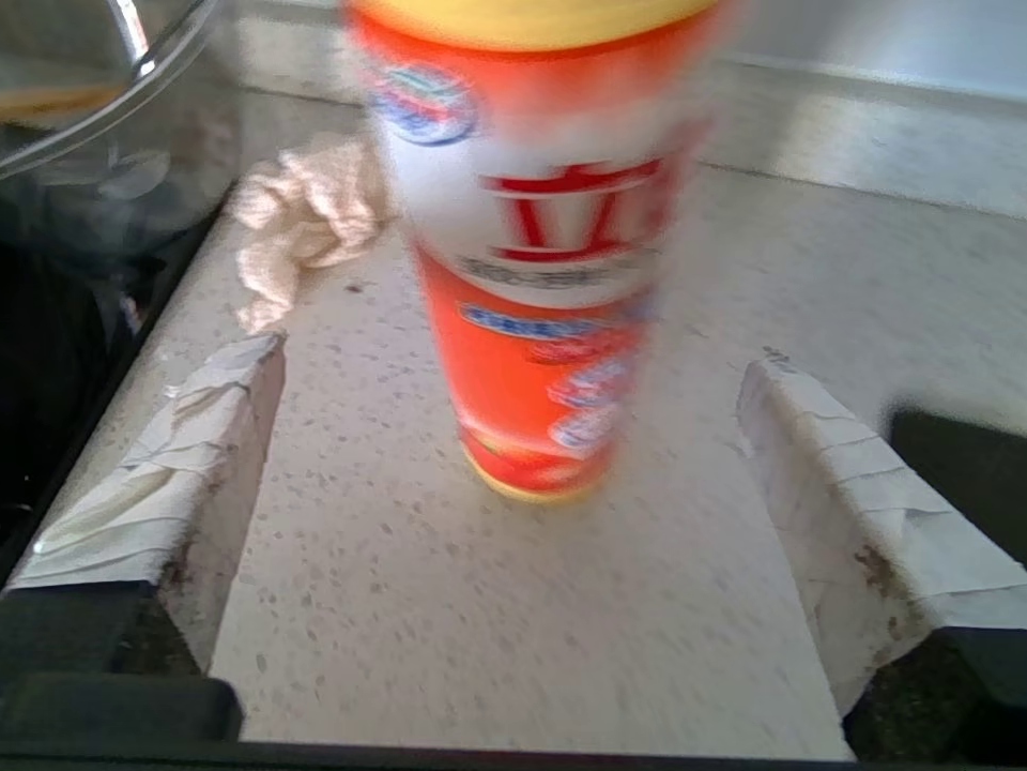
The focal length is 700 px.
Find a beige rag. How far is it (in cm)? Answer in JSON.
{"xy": [305, 224], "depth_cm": 30.8}
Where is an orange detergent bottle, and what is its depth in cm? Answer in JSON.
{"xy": [540, 320], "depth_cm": 14.8}
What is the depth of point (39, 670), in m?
0.07
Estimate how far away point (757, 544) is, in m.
0.24
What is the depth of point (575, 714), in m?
0.22
